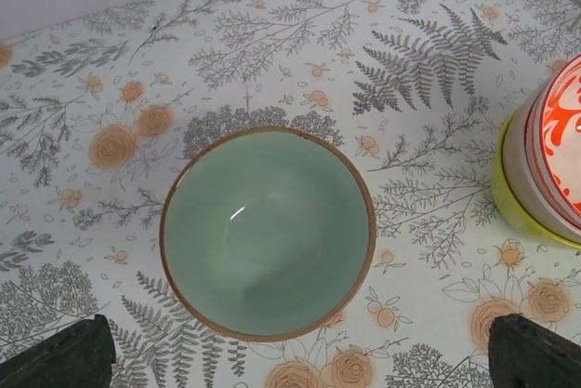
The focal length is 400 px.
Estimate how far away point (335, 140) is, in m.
0.329
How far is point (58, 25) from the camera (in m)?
0.384
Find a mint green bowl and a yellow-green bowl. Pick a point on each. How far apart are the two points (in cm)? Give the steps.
Mint green bowl: at (268, 227), depth ≈ 26.3 cm
Yellow-green bowl: at (517, 217), depth ≈ 26.0 cm
Offset across the image ≈ 16.2 cm
Depth offset = 26.3 - 26.0 = 0.3 cm
Distance = √(offset across the image² + depth offset²) = √(16.2² + 0.3²) = 16.2 cm
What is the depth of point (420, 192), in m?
0.310
